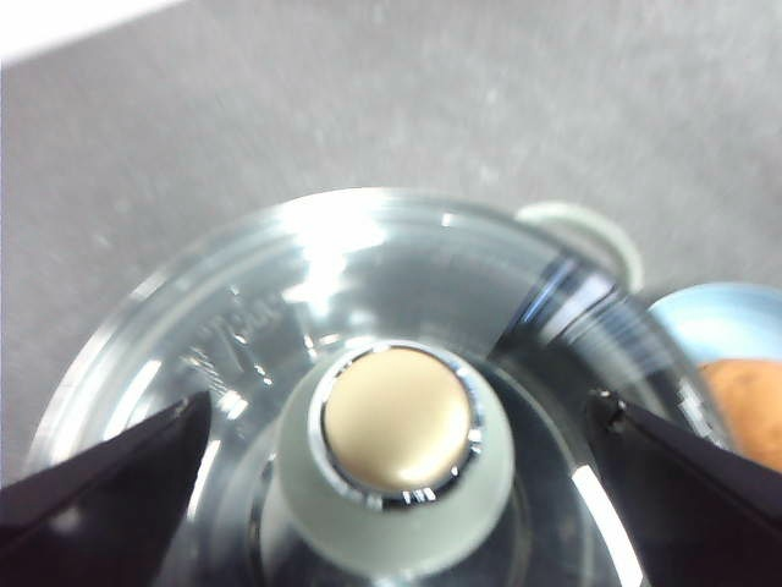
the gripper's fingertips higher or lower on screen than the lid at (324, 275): Lower.
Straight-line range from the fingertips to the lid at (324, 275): 0.13 m.
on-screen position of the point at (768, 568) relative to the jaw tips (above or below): Below.
